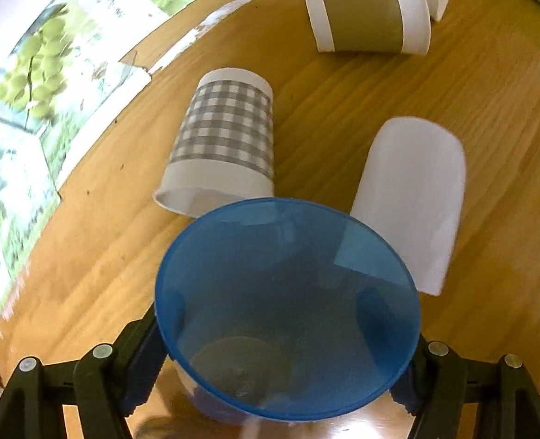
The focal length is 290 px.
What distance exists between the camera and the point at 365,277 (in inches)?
3.68

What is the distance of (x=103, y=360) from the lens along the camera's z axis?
65 millimetres

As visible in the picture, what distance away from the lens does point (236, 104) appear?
14.7 centimetres

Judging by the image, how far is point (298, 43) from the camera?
207mm

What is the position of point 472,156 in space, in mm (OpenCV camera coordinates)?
(154, -48, 173)

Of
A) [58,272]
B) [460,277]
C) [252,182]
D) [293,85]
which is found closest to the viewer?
[252,182]

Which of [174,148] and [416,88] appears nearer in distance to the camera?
[174,148]

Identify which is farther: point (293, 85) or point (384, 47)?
point (293, 85)

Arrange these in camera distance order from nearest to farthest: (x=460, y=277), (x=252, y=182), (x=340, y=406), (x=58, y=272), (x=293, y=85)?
(x=340, y=406) < (x=252, y=182) < (x=460, y=277) < (x=293, y=85) < (x=58, y=272)

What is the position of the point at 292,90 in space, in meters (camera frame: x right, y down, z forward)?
(0.018, -0.100, 0.203)

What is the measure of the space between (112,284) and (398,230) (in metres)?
0.223

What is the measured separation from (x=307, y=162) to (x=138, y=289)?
0.165m

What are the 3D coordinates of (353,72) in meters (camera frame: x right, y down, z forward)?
(0.066, -0.116, 0.196)

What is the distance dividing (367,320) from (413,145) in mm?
95

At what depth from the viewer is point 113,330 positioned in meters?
0.211

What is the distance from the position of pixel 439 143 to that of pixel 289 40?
0.156 meters

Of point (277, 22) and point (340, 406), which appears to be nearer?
point (340, 406)

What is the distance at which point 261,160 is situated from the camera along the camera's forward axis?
14.4cm

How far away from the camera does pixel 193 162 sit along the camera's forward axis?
0.449ft

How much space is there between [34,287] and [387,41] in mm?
416

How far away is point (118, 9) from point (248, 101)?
230 millimetres

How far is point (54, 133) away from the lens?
251 mm

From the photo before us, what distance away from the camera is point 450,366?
0.201 ft
